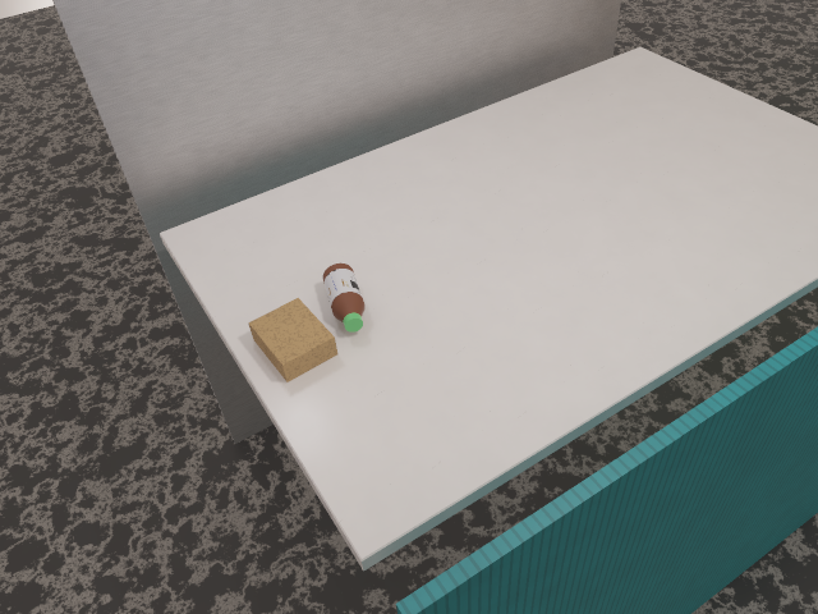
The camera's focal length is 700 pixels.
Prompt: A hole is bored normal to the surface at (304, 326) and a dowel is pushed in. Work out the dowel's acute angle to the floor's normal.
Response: 0°.

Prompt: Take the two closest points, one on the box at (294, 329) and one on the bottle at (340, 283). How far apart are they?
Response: 2.9 cm.

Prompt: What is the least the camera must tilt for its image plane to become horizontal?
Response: 46°.

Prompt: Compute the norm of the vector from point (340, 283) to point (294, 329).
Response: 11.3 cm.

